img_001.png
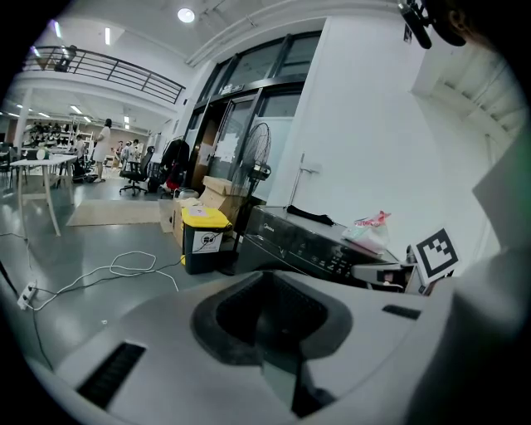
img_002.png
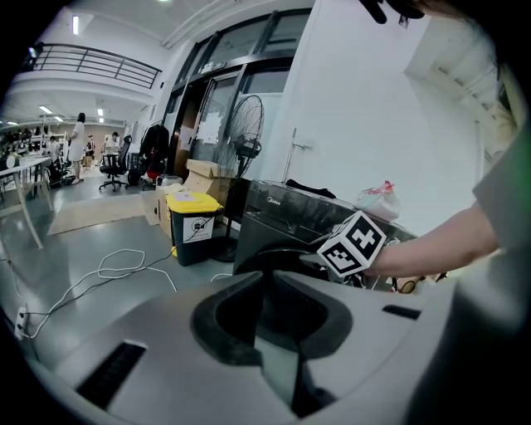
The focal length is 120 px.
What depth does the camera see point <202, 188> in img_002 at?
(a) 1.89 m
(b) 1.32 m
(b) 1.32 m
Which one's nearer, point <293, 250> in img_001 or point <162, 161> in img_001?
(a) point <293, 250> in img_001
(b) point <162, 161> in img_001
(a) point <293, 250> in img_001
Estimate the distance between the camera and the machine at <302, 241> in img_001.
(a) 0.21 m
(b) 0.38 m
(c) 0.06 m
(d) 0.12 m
(b) 0.38 m
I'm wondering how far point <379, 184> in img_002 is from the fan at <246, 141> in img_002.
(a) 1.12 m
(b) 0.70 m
(a) 1.12 m
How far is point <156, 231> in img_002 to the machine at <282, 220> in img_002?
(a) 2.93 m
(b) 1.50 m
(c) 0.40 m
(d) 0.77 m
(b) 1.50 m
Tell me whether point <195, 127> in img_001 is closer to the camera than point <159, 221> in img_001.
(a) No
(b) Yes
(a) No
